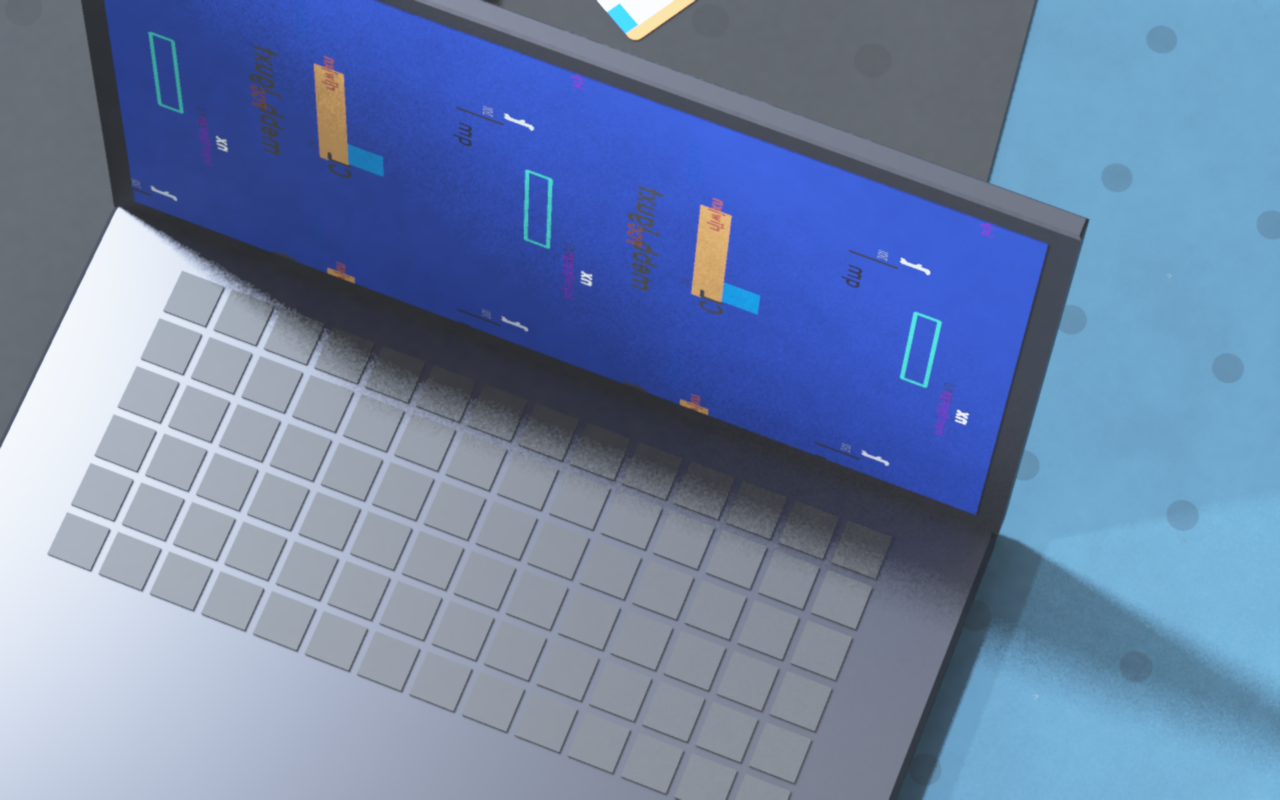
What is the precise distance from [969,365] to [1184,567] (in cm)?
14.6

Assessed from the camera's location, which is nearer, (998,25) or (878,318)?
(878,318)

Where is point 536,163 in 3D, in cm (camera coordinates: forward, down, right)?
(121.6, -7.4, -3.2)

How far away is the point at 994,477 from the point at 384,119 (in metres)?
0.23

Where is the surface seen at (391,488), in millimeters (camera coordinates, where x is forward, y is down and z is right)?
(1316, 30, -84)

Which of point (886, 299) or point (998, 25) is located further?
point (998, 25)

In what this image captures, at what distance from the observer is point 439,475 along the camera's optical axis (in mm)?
1319

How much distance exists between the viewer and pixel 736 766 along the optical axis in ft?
4.21

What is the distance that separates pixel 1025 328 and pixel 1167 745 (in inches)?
7.33

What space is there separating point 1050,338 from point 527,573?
21.6 cm

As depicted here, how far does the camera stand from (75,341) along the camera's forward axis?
1.34m

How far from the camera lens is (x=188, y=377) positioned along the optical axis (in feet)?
4.37

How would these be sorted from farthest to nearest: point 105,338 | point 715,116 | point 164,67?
point 105,338, point 164,67, point 715,116

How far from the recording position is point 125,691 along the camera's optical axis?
1.29 meters

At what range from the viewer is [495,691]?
1.29 meters

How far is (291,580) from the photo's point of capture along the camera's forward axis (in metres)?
1.30

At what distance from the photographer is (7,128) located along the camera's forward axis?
137.8cm
